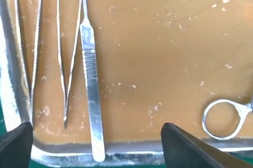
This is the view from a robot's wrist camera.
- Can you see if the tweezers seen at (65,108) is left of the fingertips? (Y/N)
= Y
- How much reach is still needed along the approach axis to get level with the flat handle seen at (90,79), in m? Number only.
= 0.06
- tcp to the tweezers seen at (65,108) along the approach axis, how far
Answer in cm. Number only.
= 5
